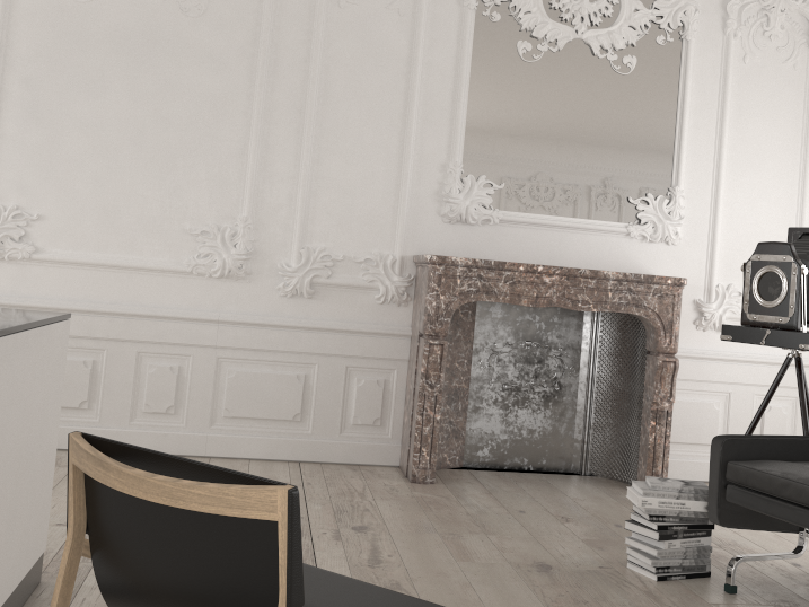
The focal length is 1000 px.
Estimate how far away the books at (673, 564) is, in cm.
407.4
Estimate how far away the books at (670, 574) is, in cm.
406.6
